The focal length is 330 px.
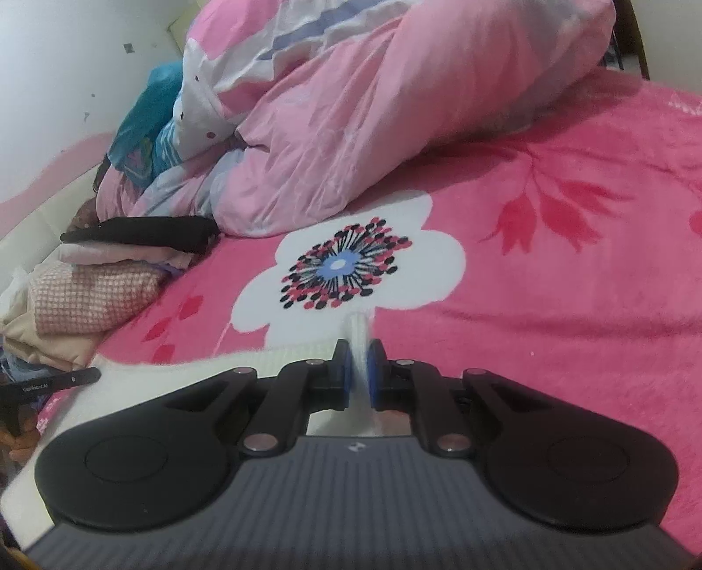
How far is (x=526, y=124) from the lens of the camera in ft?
1.13

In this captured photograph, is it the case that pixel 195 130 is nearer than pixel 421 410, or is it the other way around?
pixel 421 410

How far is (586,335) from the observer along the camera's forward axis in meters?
0.15

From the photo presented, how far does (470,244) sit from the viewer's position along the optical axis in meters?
0.26

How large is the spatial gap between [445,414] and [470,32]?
1.103ft

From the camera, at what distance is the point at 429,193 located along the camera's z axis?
34.7cm

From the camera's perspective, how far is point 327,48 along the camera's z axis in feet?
1.33

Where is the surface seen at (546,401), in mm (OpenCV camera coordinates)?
(46, 31, 66)

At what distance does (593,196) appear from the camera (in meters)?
0.23

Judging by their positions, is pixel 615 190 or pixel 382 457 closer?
pixel 382 457

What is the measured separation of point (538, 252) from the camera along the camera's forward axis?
216mm

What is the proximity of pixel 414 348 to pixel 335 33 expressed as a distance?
18.02 inches

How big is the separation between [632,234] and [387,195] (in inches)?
10.62

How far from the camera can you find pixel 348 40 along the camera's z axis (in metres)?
0.38

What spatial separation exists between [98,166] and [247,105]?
1221mm

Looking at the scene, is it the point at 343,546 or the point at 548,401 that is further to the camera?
the point at 548,401

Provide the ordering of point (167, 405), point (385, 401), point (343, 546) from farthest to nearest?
point (385, 401) → point (167, 405) → point (343, 546)

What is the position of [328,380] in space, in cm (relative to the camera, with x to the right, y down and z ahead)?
(-0.8, 3.1, 9.1)

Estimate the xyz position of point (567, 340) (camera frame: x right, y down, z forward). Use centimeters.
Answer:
(11.7, 3.7, 15.2)

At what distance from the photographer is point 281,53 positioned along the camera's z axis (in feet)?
1.44

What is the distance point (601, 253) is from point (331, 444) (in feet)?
0.73

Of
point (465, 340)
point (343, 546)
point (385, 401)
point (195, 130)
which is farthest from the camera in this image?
point (195, 130)

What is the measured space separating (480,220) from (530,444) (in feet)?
0.82
